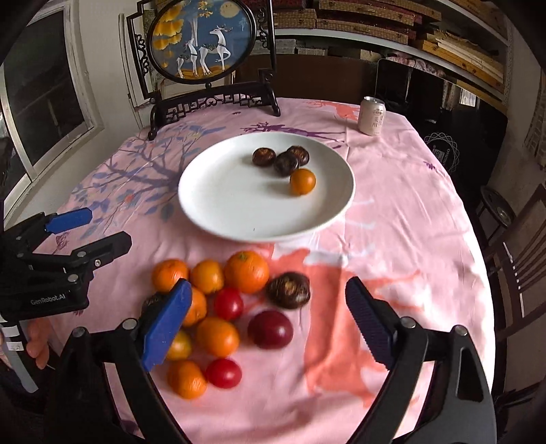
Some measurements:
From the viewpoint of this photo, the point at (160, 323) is 0.07 m away.
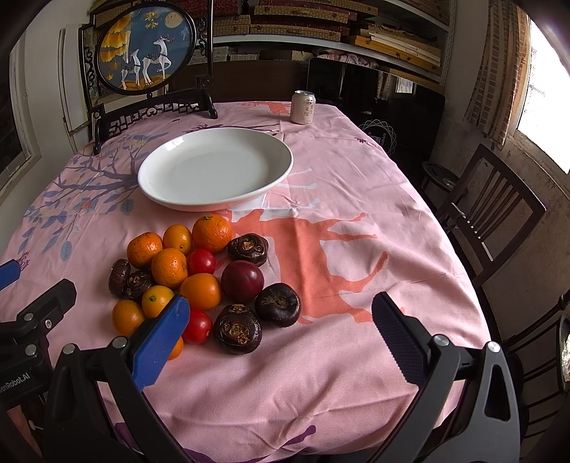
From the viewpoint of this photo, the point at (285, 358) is 0.16 m away.
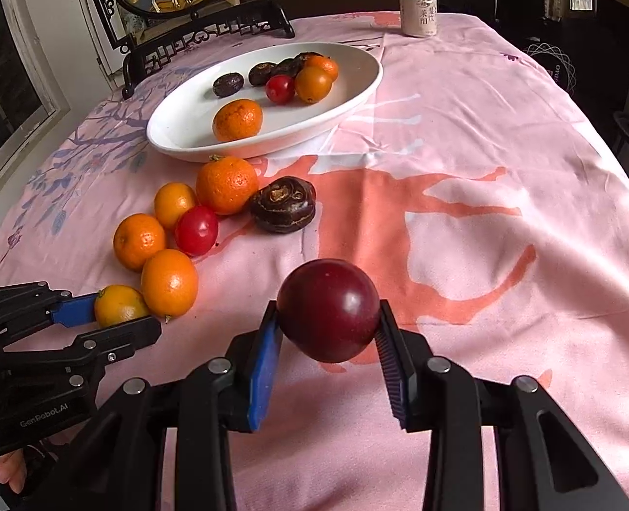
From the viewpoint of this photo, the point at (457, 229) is 0.16 m away.
